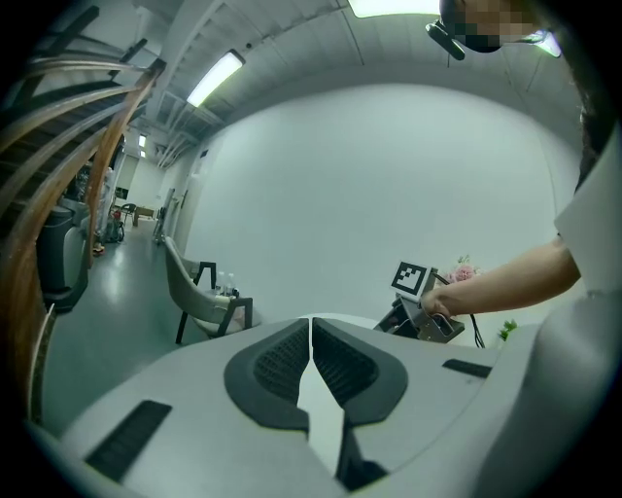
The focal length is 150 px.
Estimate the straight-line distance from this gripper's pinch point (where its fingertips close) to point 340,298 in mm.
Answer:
606

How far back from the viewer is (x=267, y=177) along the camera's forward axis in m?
1.022

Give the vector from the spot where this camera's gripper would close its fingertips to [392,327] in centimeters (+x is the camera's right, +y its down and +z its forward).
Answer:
(14.2, 9.2, 12.0)

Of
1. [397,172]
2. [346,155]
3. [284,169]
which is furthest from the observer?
[284,169]

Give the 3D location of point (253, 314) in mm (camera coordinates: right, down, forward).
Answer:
(-360, 424, 855)

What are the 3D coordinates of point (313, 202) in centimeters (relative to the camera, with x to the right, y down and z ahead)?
(1.9, -25.4, 80.6)

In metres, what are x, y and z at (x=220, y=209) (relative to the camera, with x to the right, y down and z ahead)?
(-0.889, -0.380, 1.306)

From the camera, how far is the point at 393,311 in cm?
23.7

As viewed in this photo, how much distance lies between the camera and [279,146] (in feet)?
3.349

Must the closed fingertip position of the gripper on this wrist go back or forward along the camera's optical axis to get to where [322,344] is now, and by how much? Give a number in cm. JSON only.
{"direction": "back", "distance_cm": 1.9}

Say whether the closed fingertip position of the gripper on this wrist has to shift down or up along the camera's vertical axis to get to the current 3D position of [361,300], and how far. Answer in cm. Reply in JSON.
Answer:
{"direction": "down", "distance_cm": 18.2}

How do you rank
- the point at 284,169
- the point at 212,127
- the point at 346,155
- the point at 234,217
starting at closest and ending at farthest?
1. the point at 346,155
2. the point at 284,169
3. the point at 234,217
4. the point at 212,127

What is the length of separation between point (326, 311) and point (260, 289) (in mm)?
458

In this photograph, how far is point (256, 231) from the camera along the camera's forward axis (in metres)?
1.001

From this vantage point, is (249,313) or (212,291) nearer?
(249,313)

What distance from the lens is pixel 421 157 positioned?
55.0cm

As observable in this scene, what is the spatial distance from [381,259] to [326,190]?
0.464 metres

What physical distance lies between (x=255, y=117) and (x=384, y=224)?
1880 mm

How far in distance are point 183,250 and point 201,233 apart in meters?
0.716

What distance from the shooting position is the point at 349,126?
2.477ft

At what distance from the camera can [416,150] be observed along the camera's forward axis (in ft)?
1.845

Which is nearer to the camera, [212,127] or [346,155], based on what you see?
[346,155]

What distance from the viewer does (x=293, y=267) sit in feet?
2.683

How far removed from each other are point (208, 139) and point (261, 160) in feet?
7.182

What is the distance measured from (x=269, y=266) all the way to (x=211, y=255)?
81.0cm

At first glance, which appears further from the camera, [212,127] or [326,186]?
[212,127]

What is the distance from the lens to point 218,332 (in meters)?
0.559
